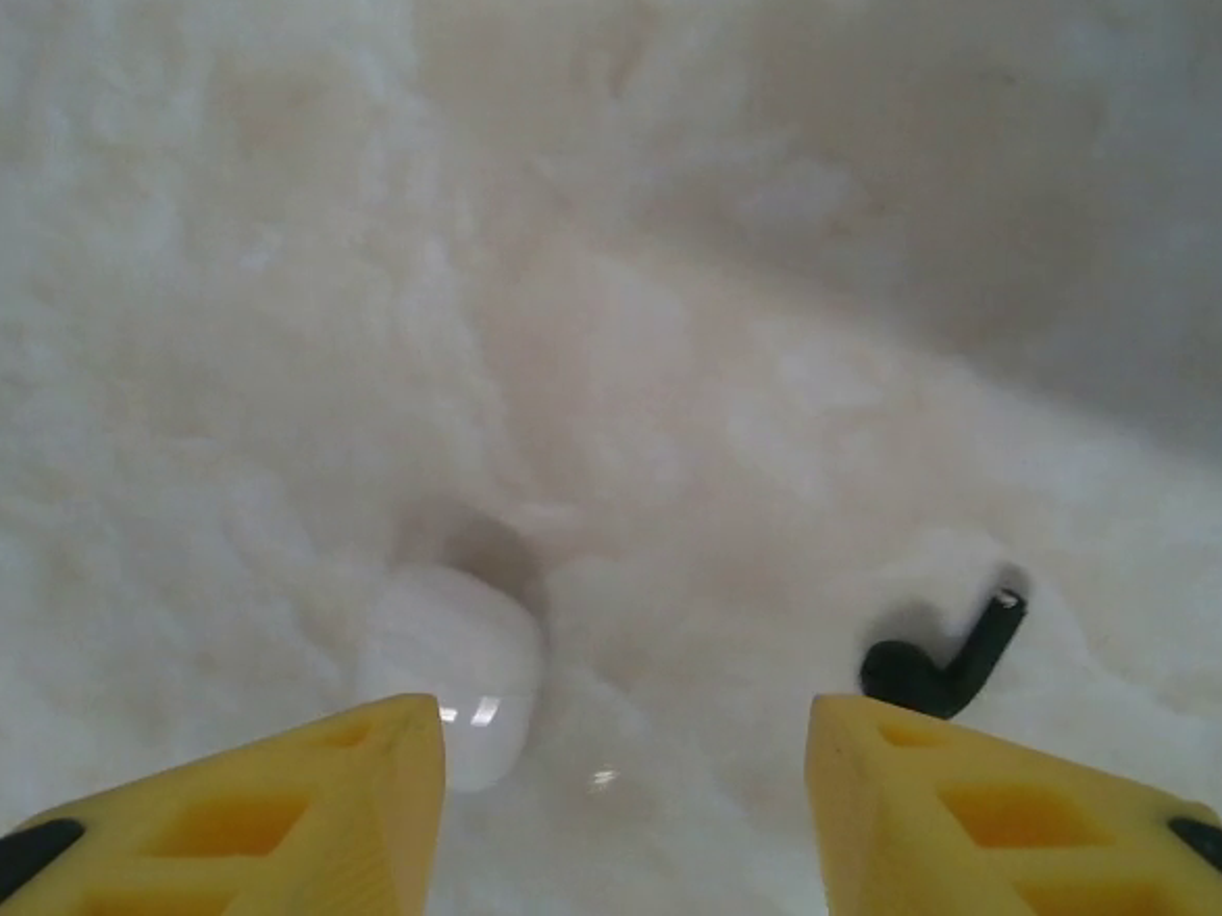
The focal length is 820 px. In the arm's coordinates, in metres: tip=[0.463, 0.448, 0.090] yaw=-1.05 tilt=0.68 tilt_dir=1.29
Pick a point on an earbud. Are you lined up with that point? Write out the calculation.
Earbud: pixel (900, 675)
Where the gripper would land, going straight down: (816, 611)
Offset right in the image ≈ 0.017 m
Offset up in the image ≈ -0.009 m
Image right, in the arm's axes = (cos(yaw), sin(yaw)) = (cos(-1.05), sin(-1.05)) = (0.498, -0.867)
Image up, in the arm's axes = (-sin(yaw), cos(yaw)) = (0.867, 0.498)
Move = offset right × image right + offset up × image up = 0.017 × (0.498, -0.867) + (-0.009) × (0.867, 0.498) = (0.001, -0.019) m
New position = tip + move = (0.463, 0.448) + (0.001, -0.019) = (0.464, 0.429) m
Distance to move = √(0.001² + (-0.019)²) = 0.019 m
Lined up (within 0.02 m)? 0.019 < 0.02, so yes
